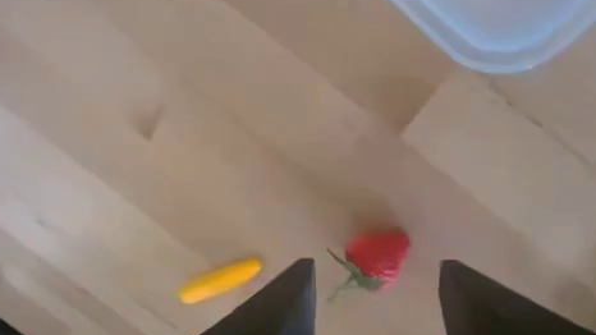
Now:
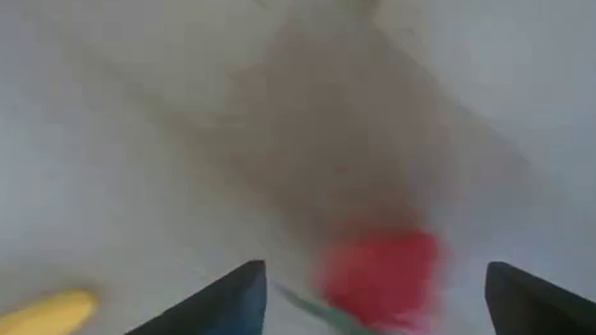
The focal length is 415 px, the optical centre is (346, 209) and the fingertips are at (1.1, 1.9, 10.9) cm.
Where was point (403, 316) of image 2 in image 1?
[387, 272]
